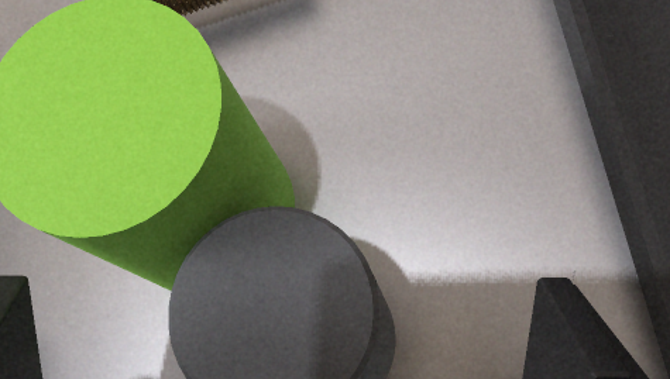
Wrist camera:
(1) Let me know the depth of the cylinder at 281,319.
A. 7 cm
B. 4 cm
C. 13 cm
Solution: C
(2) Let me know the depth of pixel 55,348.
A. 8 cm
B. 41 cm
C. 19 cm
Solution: C
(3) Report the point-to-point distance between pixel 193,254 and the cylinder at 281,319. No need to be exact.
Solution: 2 cm
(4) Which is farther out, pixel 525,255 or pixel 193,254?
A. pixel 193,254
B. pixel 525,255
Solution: B
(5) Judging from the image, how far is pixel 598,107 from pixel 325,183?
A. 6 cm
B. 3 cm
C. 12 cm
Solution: A
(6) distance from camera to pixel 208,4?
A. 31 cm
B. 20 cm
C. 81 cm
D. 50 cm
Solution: B
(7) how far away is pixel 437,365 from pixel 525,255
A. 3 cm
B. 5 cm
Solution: A
